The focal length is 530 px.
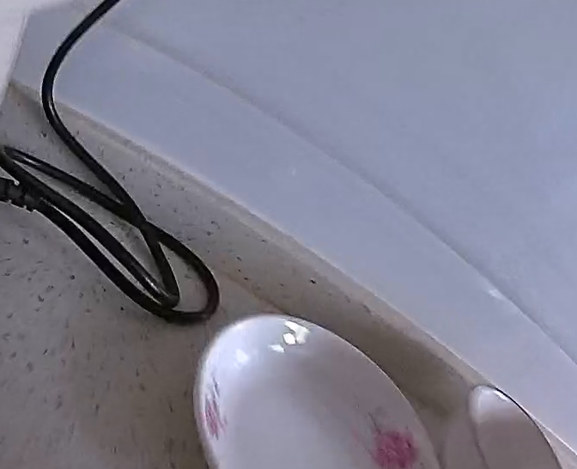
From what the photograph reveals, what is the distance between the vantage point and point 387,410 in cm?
26.0

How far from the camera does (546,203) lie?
11.27 inches

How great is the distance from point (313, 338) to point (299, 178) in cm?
8.9

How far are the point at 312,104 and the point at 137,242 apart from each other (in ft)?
0.375

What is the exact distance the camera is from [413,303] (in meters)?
0.326

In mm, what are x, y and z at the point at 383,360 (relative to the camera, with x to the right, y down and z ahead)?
(60, 76, 320)

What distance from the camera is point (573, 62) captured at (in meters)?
0.247

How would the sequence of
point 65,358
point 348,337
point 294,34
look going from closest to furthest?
point 65,358
point 294,34
point 348,337

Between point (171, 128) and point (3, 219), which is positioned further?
point (171, 128)

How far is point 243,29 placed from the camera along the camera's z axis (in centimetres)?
25.5

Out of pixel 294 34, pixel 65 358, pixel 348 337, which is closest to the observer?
pixel 65 358

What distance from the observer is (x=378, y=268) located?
31.6 cm

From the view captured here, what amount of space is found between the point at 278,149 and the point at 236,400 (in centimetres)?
13.8

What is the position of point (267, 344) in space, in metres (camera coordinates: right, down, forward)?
(-0.010, 0.051, 0.239)

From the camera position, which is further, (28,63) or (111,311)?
(28,63)

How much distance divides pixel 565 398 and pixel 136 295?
320mm

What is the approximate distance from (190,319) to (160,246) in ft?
0.141

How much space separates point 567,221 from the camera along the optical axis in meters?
0.290

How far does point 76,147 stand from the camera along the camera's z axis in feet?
0.866

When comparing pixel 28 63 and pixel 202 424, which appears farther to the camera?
pixel 28 63

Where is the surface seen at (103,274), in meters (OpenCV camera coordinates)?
(-0.082, 0.016, 0.227)

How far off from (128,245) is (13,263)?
0.062 meters

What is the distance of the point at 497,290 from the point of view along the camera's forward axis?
317 mm
